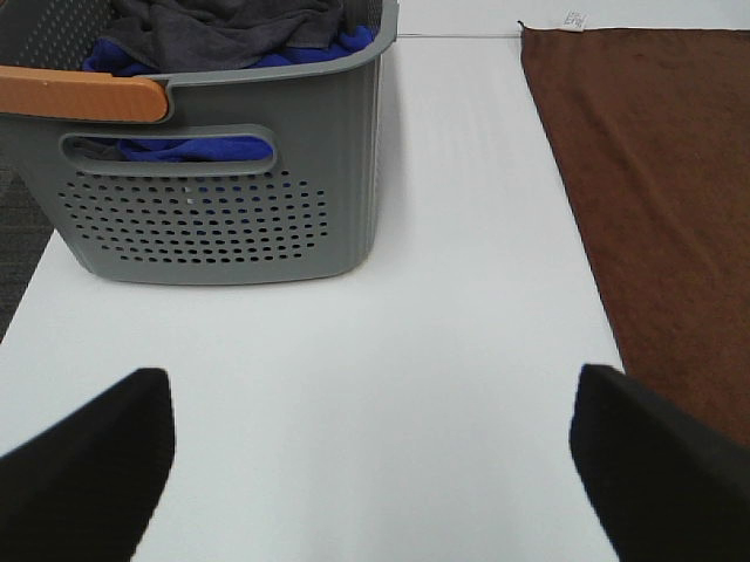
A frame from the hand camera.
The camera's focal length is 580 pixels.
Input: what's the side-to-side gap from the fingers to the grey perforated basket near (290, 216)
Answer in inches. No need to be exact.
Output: 2 in to the left
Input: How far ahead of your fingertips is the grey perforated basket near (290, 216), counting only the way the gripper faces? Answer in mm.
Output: around 271 mm
